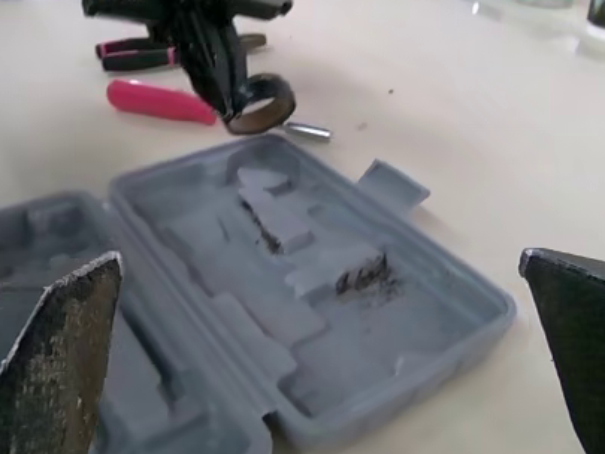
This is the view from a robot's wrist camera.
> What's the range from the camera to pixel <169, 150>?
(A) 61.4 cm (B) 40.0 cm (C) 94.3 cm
B
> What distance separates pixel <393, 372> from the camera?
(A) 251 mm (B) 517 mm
A
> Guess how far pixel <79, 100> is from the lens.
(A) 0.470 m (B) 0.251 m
A
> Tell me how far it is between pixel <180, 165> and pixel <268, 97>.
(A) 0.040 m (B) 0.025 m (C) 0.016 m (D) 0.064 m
D
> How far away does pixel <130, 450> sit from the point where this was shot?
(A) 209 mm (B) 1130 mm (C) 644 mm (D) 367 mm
A
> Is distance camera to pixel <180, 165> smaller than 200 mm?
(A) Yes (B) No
B
